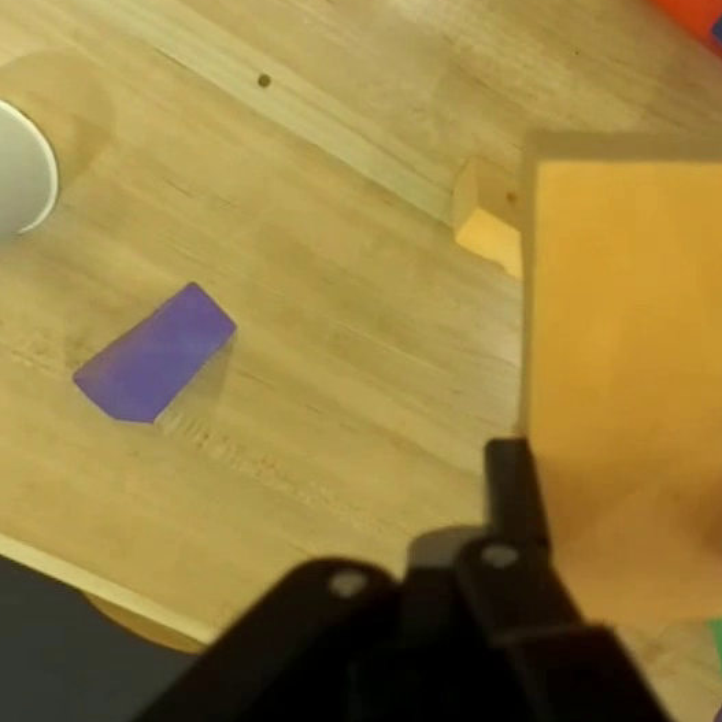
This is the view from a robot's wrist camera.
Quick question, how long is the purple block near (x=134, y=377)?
Roughly 9.0 cm at its longest.

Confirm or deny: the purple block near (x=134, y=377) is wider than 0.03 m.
yep

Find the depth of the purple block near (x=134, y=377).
Around 56.3 cm.

